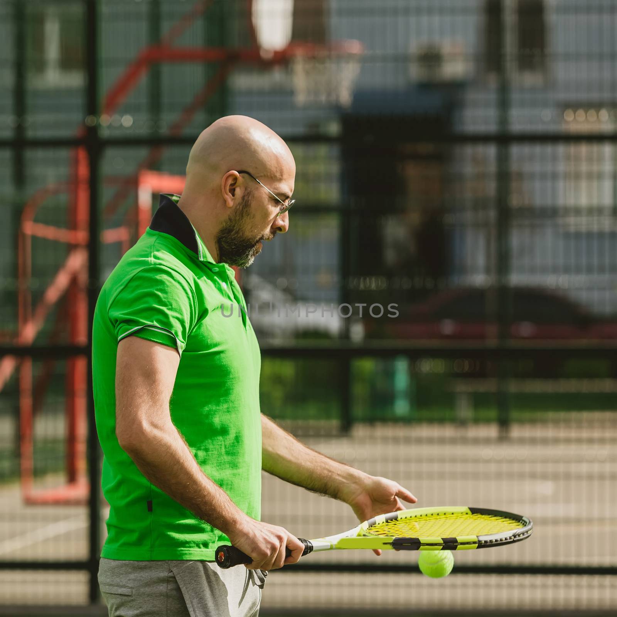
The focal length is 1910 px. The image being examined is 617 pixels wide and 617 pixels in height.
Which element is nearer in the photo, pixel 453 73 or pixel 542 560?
pixel 542 560

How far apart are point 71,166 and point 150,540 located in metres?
13.7

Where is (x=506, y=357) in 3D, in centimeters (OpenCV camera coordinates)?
(101, 25, 975)

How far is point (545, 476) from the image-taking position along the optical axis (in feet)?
66.6

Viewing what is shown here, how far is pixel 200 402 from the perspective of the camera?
4.90 meters

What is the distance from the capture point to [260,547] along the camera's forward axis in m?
4.56

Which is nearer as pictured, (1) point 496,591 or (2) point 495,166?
(1) point 496,591

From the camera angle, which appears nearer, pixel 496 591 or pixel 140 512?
pixel 140 512

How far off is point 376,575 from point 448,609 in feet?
1.58

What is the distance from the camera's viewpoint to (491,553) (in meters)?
12.6

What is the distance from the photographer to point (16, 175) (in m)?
18.9

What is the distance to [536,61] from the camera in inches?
669

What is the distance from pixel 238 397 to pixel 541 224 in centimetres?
1092

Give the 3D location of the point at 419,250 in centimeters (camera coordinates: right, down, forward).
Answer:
(109, -56, 1873)

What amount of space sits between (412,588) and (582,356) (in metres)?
2.17

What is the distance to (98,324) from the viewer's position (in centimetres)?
488

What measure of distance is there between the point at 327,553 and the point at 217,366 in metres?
8.03

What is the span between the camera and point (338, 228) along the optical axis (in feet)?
61.9

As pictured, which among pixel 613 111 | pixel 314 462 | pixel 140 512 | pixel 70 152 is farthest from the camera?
pixel 70 152

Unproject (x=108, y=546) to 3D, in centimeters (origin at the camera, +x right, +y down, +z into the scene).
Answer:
(-52, 62, 502)

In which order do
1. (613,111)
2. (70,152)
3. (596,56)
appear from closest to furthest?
1. (596,56)
2. (613,111)
3. (70,152)

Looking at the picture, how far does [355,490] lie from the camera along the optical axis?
599 cm

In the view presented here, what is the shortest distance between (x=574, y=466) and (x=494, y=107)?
4.34 meters
